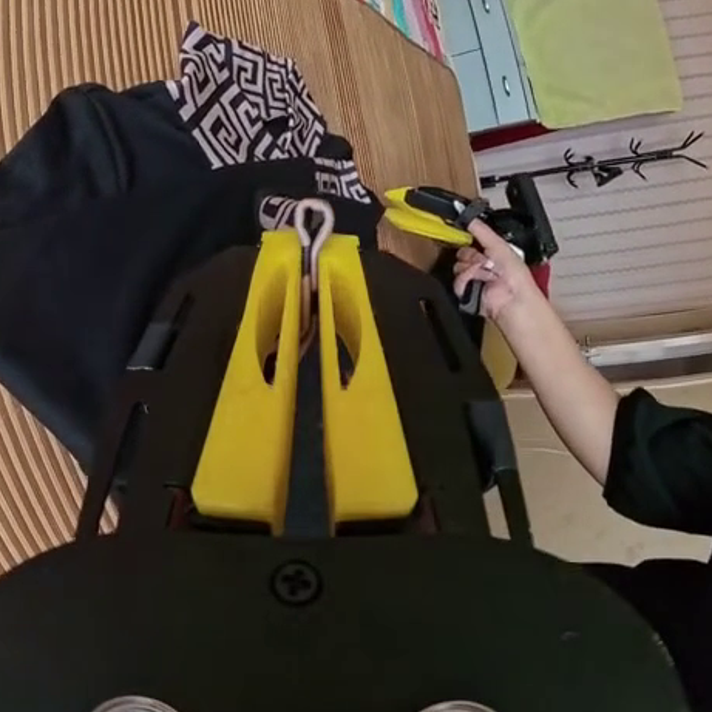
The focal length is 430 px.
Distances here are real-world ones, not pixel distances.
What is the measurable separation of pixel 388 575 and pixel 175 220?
31.9 centimetres

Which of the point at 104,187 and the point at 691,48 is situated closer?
the point at 104,187

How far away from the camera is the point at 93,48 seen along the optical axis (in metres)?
0.233

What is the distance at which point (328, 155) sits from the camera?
537 mm

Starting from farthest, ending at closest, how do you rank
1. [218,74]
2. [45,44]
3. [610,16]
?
1. [610,16]
2. [218,74]
3. [45,44]

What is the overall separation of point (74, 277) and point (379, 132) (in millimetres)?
699

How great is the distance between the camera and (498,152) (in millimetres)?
2733

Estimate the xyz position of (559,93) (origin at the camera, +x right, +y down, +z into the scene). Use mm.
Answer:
(1322, -1542, 2230)

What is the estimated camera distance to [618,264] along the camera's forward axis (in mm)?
2853

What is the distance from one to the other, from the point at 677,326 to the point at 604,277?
71.8 cm

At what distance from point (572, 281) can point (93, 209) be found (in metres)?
3.349

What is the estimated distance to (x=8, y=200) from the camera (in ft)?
0.648

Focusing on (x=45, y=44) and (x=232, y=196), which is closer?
(x=45, y=44)

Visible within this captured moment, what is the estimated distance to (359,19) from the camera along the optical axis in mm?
708

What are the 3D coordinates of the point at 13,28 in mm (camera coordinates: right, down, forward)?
(-229, -202, 174)

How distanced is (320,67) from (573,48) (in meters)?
2.499

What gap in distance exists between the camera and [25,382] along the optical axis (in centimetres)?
21.8

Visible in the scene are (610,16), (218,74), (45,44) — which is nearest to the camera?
(45,44)

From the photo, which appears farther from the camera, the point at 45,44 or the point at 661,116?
the point at 661,116

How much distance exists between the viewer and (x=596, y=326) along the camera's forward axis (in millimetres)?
3102

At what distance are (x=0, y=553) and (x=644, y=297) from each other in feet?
11.797

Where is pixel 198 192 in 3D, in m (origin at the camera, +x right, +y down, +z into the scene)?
(-0.131, -0.132, 0.329)

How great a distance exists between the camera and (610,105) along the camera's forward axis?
7.067ft
